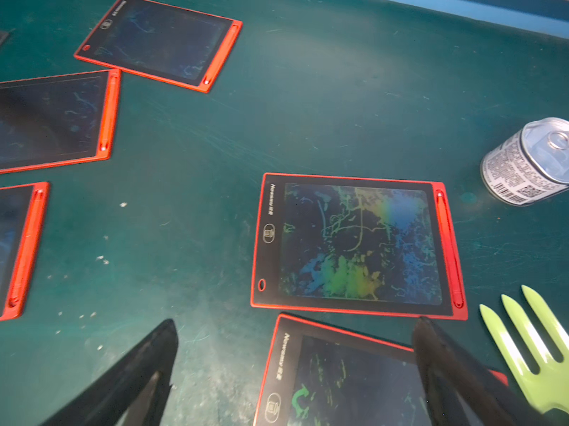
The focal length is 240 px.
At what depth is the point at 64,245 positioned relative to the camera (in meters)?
0.28

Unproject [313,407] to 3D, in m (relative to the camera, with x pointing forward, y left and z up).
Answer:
(0.233, -0.027, -0.169)

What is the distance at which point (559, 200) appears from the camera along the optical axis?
0.30 meters

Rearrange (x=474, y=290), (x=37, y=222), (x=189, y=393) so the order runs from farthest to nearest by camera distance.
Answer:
1. (x=37, y=222)
2. (x=474, y=290)
3. (x=189, y=393)

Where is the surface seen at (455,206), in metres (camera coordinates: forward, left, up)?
(0.293, -0.214, 0.008)

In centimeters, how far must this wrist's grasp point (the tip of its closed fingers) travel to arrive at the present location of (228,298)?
18.0

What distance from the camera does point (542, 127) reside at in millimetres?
256

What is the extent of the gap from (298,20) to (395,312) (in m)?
0.44

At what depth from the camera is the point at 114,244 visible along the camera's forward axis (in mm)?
280

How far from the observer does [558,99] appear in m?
0.34

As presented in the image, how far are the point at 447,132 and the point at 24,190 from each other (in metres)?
0.55

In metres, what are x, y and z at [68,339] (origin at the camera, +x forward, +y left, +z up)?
(0.251, 0.216, -0.118)

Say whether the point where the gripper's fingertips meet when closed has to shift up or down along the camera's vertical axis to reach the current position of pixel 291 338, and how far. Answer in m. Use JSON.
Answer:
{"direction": "down", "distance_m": 0.073}

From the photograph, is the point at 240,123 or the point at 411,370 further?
the point at 240,123

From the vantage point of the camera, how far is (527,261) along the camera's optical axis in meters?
0.27

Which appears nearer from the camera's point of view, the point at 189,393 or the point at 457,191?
the point at 189,393

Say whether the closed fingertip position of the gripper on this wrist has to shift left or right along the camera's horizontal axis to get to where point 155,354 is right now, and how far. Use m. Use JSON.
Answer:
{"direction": "left", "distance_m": 0.048}

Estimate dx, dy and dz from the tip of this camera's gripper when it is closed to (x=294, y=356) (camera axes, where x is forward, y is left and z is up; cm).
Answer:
(14.7, -0.8, -8.7)

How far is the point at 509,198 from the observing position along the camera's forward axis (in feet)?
0.94

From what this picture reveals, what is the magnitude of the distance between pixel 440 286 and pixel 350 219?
0.12m

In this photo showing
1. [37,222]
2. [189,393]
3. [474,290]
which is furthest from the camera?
[37,222]

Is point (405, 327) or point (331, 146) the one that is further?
point (331, 146)

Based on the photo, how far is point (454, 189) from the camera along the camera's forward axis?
11.82 inches

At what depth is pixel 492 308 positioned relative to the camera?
25.9 centimetres

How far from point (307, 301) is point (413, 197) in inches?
7.01

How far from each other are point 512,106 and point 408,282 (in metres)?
0.31

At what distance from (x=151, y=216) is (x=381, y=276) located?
27.5 centimetres
